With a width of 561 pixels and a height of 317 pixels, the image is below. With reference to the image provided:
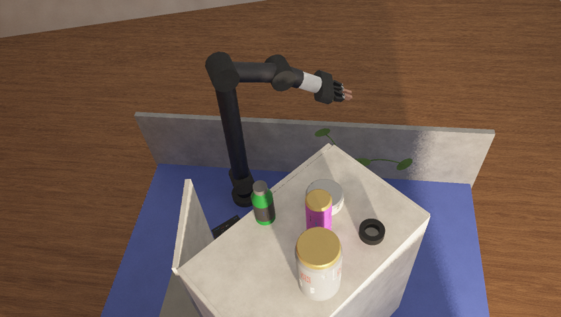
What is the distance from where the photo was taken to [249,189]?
162.2 cm

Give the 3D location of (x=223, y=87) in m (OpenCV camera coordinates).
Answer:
(-0.155, -0.192, 1.241)

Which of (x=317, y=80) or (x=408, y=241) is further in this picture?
(x=317, y=80)

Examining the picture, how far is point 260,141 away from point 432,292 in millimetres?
763

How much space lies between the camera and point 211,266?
965 millimetres

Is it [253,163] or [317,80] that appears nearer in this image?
[317,80]

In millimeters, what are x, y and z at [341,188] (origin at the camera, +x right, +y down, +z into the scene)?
(137, 67, 1026)

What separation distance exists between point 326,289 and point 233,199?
34.17 inches

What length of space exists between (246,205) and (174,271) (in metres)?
0.707

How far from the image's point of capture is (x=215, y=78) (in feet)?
3.967

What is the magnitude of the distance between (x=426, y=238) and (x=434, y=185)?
0.226 m

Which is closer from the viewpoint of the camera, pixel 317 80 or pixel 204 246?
pixel 204 246

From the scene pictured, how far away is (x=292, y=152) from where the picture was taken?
66.20 inches

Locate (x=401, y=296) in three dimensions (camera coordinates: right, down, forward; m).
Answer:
(0.354, 0.406, 1.345)

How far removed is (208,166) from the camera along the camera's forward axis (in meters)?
1.825

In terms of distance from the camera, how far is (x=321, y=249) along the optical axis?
2.638 ft

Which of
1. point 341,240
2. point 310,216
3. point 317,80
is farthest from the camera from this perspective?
point 317,80

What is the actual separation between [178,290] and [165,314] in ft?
0.273

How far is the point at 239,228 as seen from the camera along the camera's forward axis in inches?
40.05

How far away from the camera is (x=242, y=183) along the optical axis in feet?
5.194

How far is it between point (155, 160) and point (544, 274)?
6.248 feet

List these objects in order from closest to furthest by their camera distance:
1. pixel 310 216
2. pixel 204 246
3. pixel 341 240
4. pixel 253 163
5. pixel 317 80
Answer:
1. pixel 310 216
2. pixel 341 240
3. pixel 204 246
4. pixel 317 80
5. pixel 253 163

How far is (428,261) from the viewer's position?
1.507 meters
